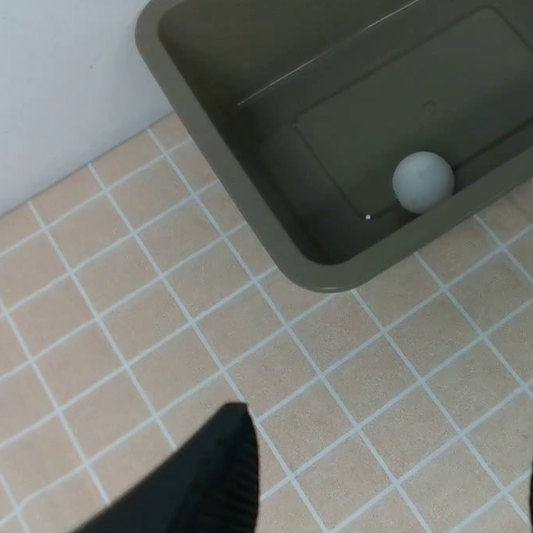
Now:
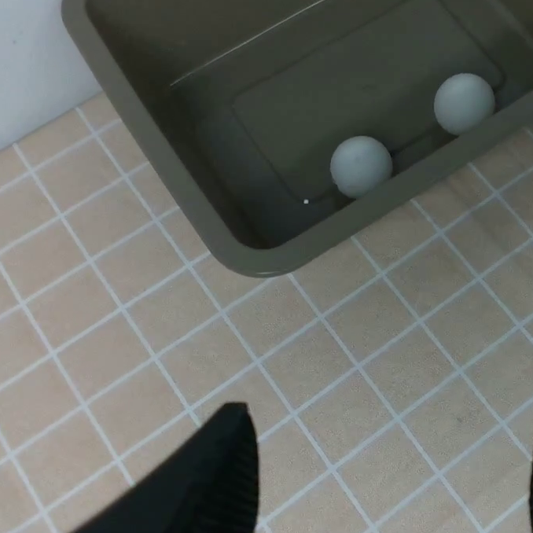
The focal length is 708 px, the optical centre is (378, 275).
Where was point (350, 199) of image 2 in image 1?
[413, 214]
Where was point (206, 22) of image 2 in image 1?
[271, 43]
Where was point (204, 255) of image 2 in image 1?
[269, 271]
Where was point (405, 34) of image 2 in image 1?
[466, 49]
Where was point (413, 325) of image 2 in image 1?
[476, 340]
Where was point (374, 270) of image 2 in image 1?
[436, 284]
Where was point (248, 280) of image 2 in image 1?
[312, 294]
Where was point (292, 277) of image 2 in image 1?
[355, 292]
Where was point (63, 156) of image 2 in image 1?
[135, 176]
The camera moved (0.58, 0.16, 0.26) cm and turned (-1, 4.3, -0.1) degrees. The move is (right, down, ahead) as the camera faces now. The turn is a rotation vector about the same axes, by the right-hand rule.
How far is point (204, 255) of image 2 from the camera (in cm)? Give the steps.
Match in image 1: (269, 271)
Lens distortion: small
Without the rotation = (269, 271) rotated by (1, -4.3, 0.1) degrees = (214, 258)
Disparity in x = 214 - 204 = 10 px
Pixels from centre = 214 - 378 = -164 px
Depth = (focal length * move right - pixels from centre * move ahead) / disparity = (708 * 0.58 - (-164) * 0.26) / 10 = (410.64 - (-42.64)) / 10 = 453.28 / 10 = 45.3 cm
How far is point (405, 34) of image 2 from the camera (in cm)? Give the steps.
Match in image 1: (466, 49)
Lens distortion: small
Without the rotation = (466, 49) rotated by (1, -4.3, 0.1) degrees = (413, 37)
Disparity in x = 413 - 405 = 8 px, too small to triangulate
Depth ≈ 52.1 cm
